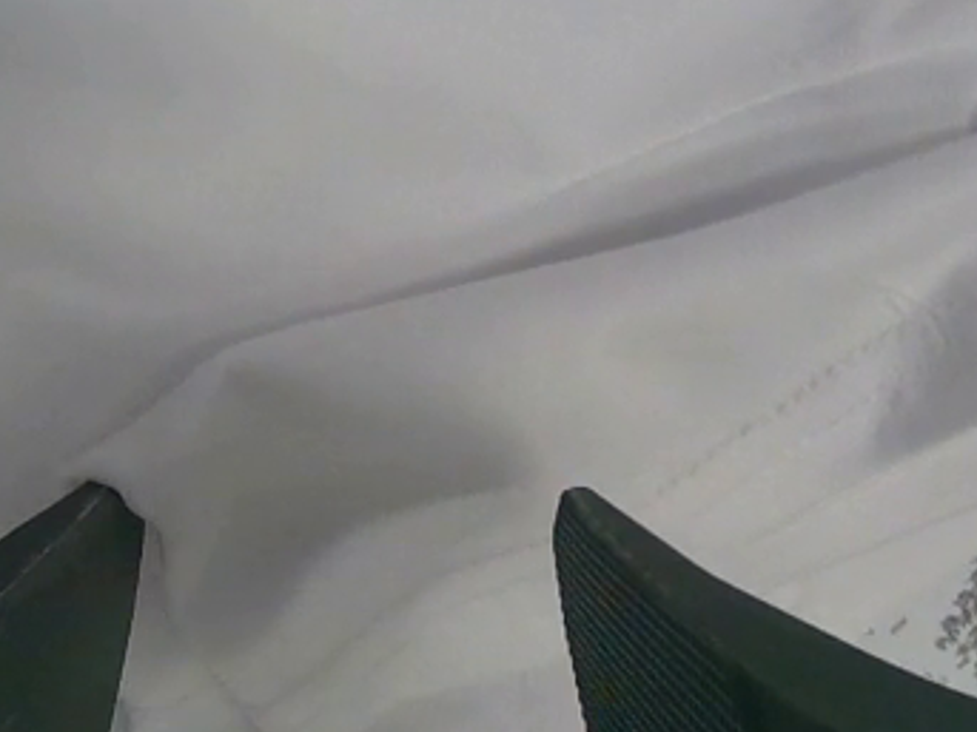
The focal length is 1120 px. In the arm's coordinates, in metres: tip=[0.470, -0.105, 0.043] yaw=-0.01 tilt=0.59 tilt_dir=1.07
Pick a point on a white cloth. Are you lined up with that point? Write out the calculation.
White cloth: at (334, 118)
Going straight down, the gripper lands at: (303, 453)
Offset right in the picture ~ 0.008 m
Offset up in the picture ~ 0.048 m
Picture right, in the arm's axes = (cos(yaw), sin(yaw)) = (cos(-0.01), sin(-0.01)) = (1.000, -0.010)
Picture up, in the arm's axes = (-sin(yaw), cos(yaw)) = (0.010, 1.000)
Move = offset right * picture right + offset up * picture up = 0.008 * (1.000, -0.010) + 0.048 * (0.010, 1.000) = (0.008, 0.048) m
New position = tip + move = (0.470, -0.105) + (0.008, 0.048) = (0.478, -0.057) m
Distance to move = sqrt(0.008**2 + 0.048**2) = 0.049 m
Lined up (within 0.02 m)? 0.049 >= 0.02, so no
